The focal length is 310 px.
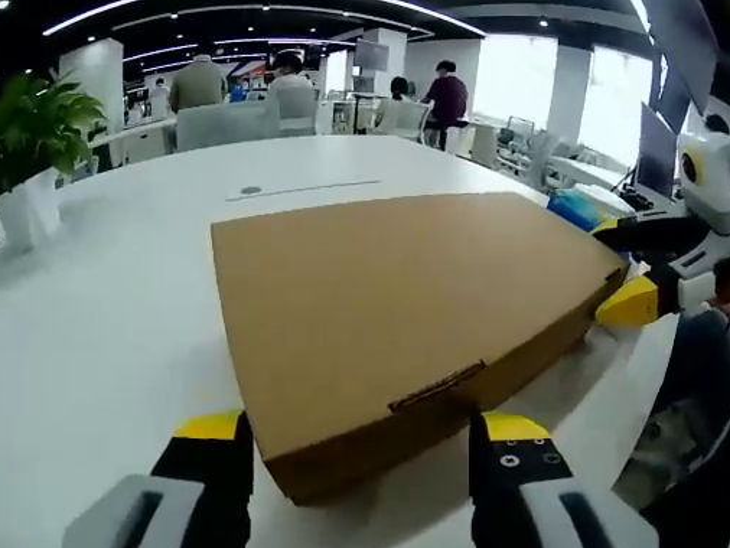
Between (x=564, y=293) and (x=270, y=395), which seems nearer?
(x=270, y=395)

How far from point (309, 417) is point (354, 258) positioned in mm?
86

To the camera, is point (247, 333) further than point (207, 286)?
No

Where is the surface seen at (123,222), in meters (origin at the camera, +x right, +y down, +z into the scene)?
(-0.402, -0.089, 0.386)

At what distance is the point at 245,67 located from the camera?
530.2cm

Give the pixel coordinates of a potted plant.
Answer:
[16,147]

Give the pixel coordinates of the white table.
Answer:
[67,349]

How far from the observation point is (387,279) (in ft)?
0.465

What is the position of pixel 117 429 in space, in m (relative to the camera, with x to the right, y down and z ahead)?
(-0.166, 0.103, 0.133)

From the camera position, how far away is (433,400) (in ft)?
0.312

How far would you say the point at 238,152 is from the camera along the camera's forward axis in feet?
2.613

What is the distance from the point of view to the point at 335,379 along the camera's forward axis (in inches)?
3.72

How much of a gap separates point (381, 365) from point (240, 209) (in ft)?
1.321

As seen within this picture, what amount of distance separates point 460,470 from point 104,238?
527 millimetres

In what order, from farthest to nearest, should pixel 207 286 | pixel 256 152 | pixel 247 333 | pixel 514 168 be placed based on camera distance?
pixel 514 168 > pixel 256 152 > pixel 207 286 > pixel 247 333

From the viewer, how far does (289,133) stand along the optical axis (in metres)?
2.285

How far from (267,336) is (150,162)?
1.007 m

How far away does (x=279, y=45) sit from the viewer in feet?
8.339

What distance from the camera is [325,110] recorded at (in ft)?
16.968

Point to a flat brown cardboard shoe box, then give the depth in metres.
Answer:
(413, 300), 0.131 metres
